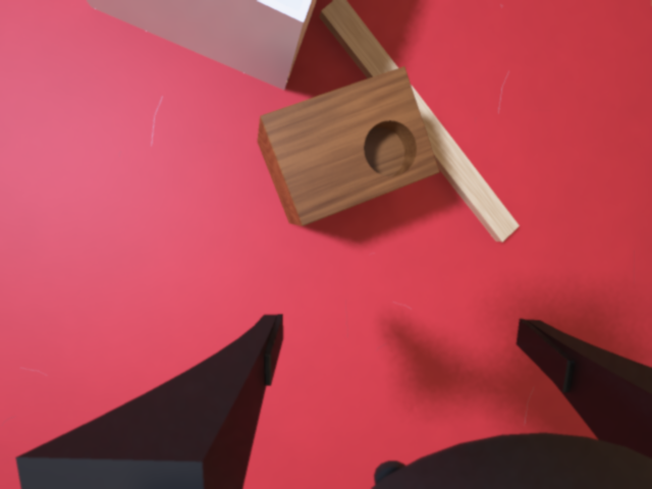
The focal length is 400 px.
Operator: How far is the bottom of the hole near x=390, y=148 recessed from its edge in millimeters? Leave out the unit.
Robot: 16
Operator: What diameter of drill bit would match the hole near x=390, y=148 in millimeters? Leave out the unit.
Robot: 28
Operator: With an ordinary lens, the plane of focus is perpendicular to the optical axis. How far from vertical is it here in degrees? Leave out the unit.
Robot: 78
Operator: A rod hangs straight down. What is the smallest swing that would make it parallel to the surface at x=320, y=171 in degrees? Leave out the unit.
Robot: 90
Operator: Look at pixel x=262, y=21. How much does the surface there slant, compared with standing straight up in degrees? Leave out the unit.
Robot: 0
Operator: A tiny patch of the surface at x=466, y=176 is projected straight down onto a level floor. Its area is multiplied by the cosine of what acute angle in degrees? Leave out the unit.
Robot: 0
